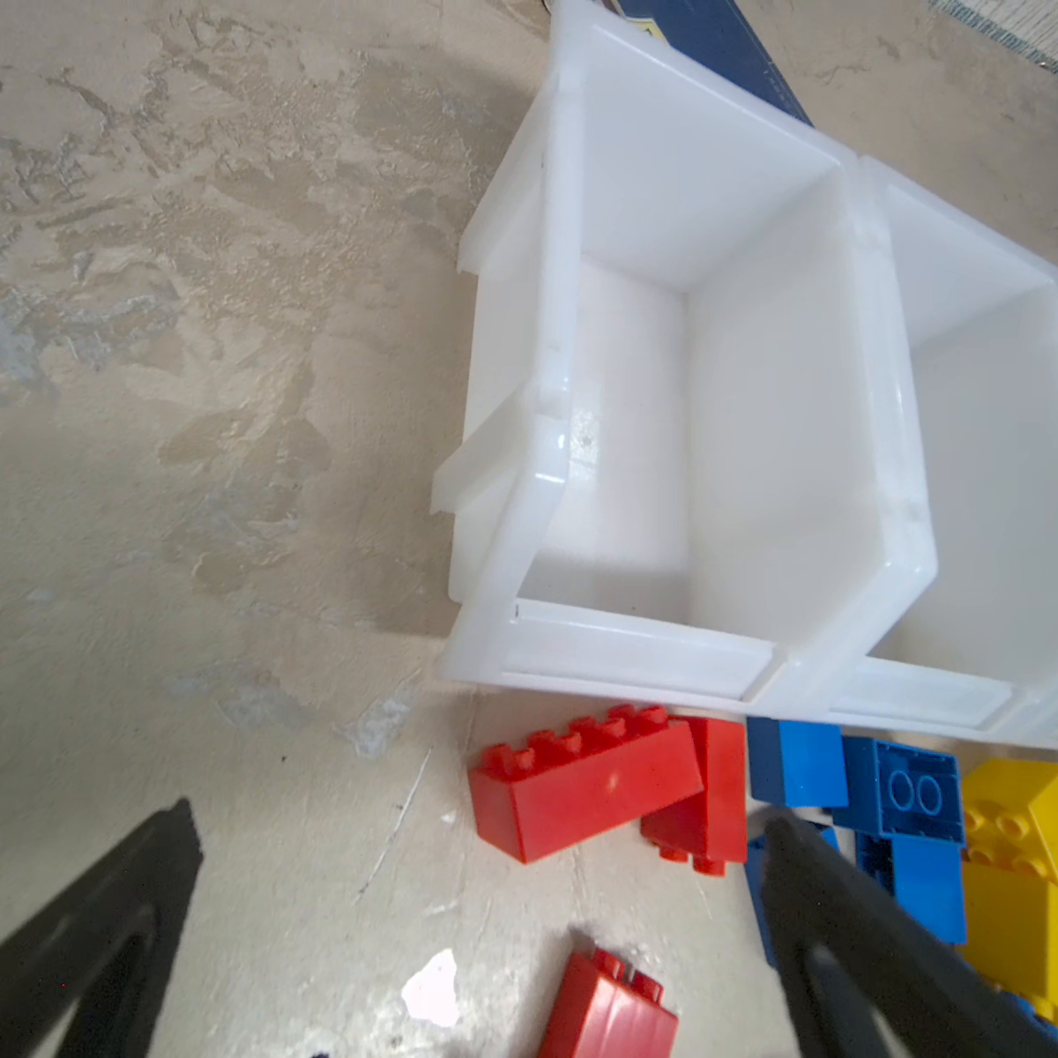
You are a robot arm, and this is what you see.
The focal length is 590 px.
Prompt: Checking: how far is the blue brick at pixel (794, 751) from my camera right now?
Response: approximately 21.9 cm

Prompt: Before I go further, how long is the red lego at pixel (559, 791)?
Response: approximately 6.9 cm

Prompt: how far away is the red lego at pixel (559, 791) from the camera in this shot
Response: approximately 16.3 cm

